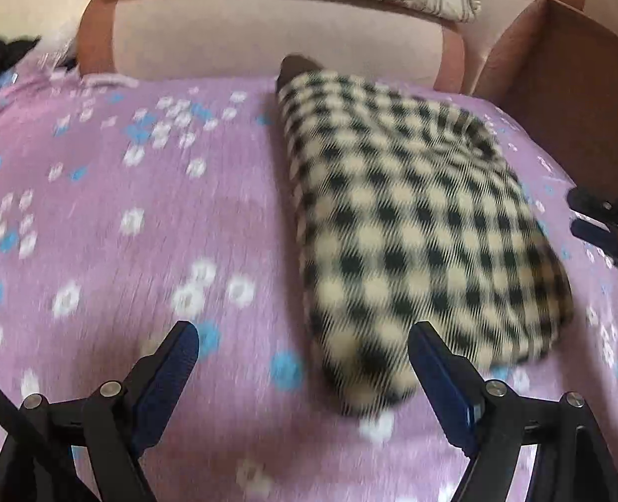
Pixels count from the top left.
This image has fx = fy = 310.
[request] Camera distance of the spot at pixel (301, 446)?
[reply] approximately 14.0 centimeters
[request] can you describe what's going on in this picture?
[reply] a black and cream checked piece of cloth is lying folded on a purple sheet printed with white and blue flowers. dark gripper fingers reach in from the bottom of the view, and there's a beige and brown padded backrest or headboard behind.
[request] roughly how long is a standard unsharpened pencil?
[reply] a standard new pencil is about 19 cm long, or roughly 7.5 inches.
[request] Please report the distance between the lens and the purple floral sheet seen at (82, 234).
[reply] approximately 19.6 centimeters
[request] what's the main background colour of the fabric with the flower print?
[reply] it's a light purple.
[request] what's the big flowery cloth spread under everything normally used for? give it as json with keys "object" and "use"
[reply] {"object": "floral sheet", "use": "covering a bed or other soft furniture"}
